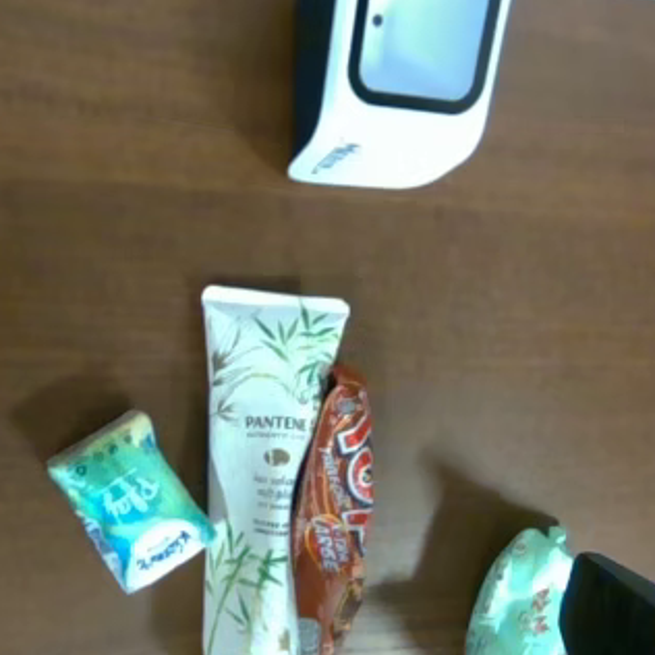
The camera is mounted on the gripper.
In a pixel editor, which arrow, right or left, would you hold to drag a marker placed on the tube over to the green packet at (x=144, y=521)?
left
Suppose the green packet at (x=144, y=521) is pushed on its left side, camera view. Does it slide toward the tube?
yes
